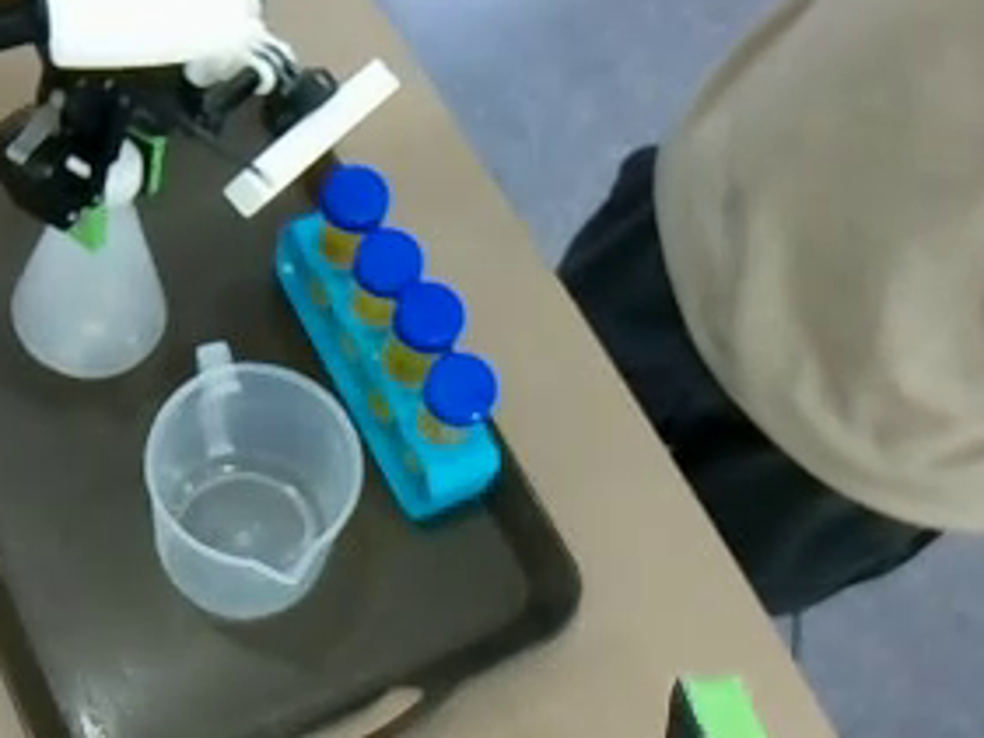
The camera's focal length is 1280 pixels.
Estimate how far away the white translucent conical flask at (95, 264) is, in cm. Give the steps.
Actual span: about 7.0 cm
Edges: (19, 277), (150, 256)
Span in the image = sqrt((150 - 19)^2 + (277 - 256)^2) = 133 px
Depth = focal length * actual span / span in the image = 1280 * 7.0 / 133 = 67.4 cm
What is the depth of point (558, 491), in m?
0.688
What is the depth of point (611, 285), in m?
0.883
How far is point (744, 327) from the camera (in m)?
0.723
